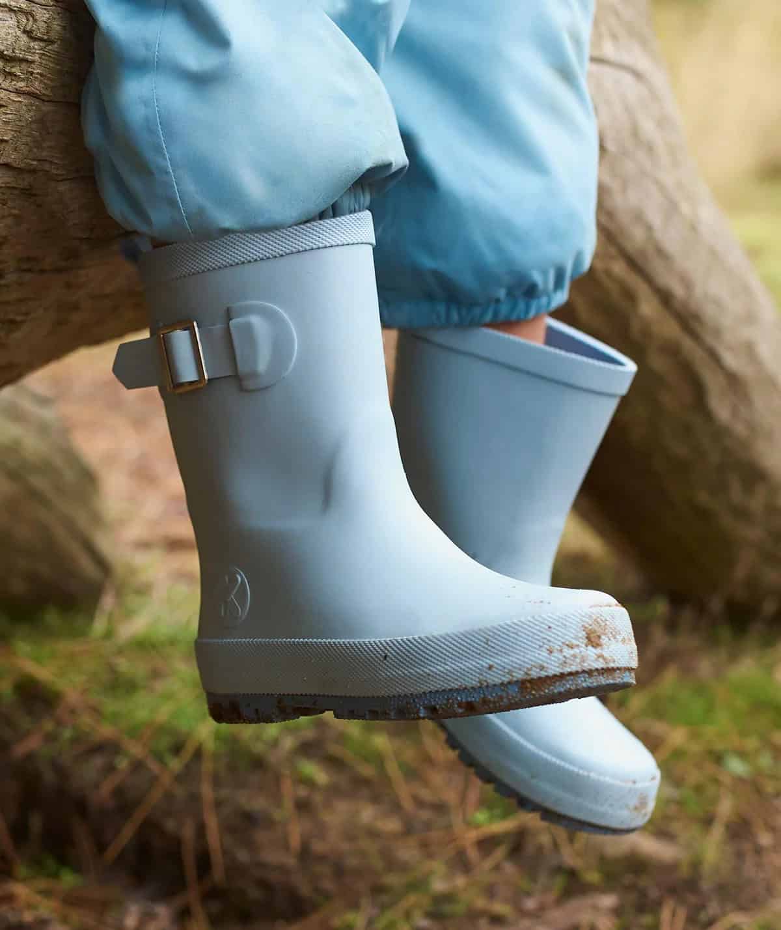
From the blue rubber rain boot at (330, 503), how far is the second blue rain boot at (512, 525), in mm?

133 mm.

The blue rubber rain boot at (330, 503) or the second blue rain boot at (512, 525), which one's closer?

The blue rubber rain boot.

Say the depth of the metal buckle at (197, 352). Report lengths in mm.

660 mm.

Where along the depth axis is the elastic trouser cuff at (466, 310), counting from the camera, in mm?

729 mm.

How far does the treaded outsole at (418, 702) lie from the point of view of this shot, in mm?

641 mm.

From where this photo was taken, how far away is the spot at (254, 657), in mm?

675 mm.

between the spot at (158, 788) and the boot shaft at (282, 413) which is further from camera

The spot at (158, 788).

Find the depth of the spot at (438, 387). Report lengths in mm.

763 mm.

